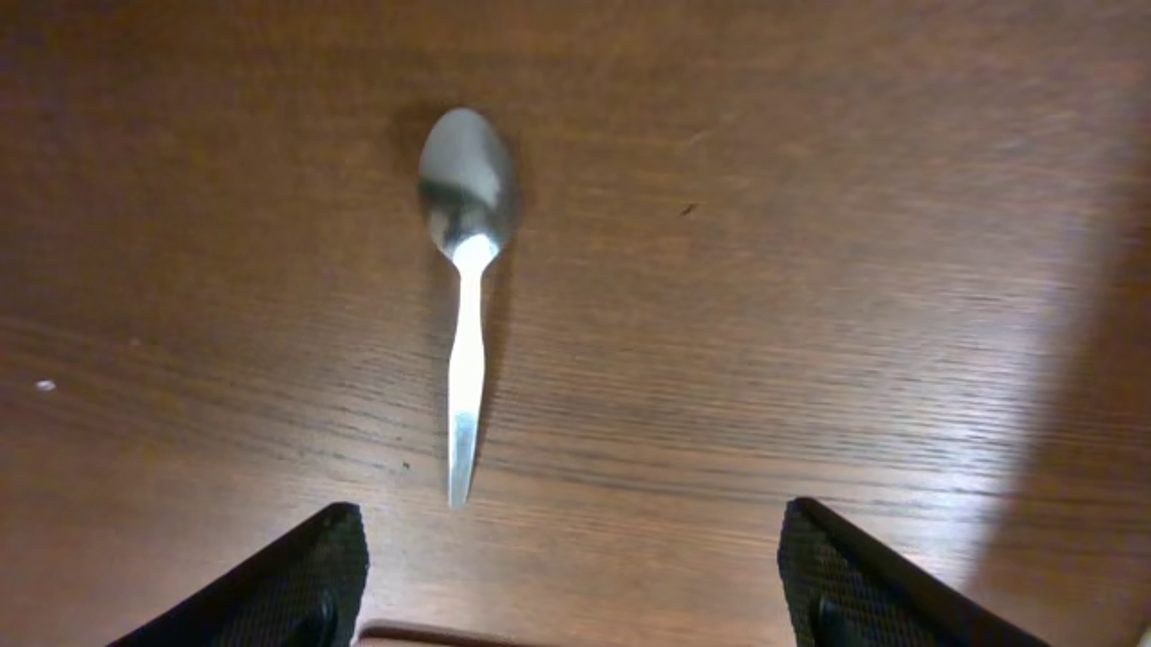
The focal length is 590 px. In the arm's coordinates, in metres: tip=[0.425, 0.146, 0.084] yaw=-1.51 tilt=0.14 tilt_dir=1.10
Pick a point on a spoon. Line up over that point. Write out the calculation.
Spoon: pixel (464, 160)
Where the gripper would land: (612, 322)
Gap right in the image ≈ -0.040 m
Gap up in the image ≈ 0.049 m
Image right, in the arm's axes = (cos(yaw), sin(yaw)) = (cos(-1.51), sin(-1.51)) = (0.061, -0.998)
Image up, in the arm's axes = (-sin(yaw), cos(yaw)) = (0.998, 0.061)
Move = gap right * image right + gap up * image up = -0.040 * (0.061, -0.998) + 0.049 * (0.998, 0.061) = (0.046, 0.043) m
New position = tip + move = (0.425, 0.146) + (0.046, 0.043) = (0.471, 0.189) m
Length of the move = sqrt(0.046^2 + 0.043^2) = 0.063 m
Lined up before moving (within 0.02 m)? 0.063 >= 0.02, so no
